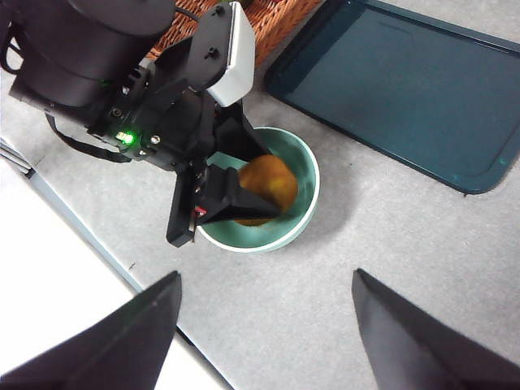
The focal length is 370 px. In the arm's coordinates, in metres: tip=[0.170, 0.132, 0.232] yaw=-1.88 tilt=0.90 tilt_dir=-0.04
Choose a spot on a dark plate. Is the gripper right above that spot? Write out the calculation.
Dark plate: pixel (398, 90)
Spot straight below the gripper: (343, 345)
Error right in the picture ≈ 0.078 m
Error up in the picture ≈ 0.240 m
Picture right, in the arm's axes = (cos(yaw), sin(yaw)) = (cos(-1.88), sin(-1.88)) = (-0.304, -0.953)
Picture up, in the arm's axes = (-sin(yaw), cos(yaw)) = (0.953, -0.304)
Move = error right * picture right + error up * picture up = 0.078 * (-0.304, -0.953) + 0.240 * (0.953, -0.304) = (0.205, -0.147) m
Goal = tip + move = (0.170, 0.132) + (0.205, -0.147) = (0.375, -0.015) m
Length of the move = sqrt(0.205^2 + (-0.147)^2) = 0.252 m
Lined up (within 0.02 m)? 0.252 >= 0.02, so no
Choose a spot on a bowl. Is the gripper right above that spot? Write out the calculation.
Bowl: pixel (306, 174)
Spot straight below the gripper: (343, 345)
Error right in the picture ≈ -0.017 m
Error up in the picture ≈ 0.146 m
Picture right, in the arm's axes = (cos(yaw), sin(yaw)) = (cos(-1.88), sin(-1.88)) = (-0.304, -0.953)
Picture up, in the arm's axes = (-sin(yaw), cos(yaw)) = (0.953, -0.304)
Move = error right * picture right + error up * picture up = -0.017 * (-0.304, -0.953) + 0.146 * (0.953, -0.304) = (0.144, -0.028) m
Goal = tip + move = (0.170, 0.132) + (0.144, -0.028) = (0.314, 0.104) m
Length of the move = sqrt(0.144^2 + (-0.028)^2) = 0.147 m
Lined up (within 0.02 m)? 0.147 >= 0.02, so no
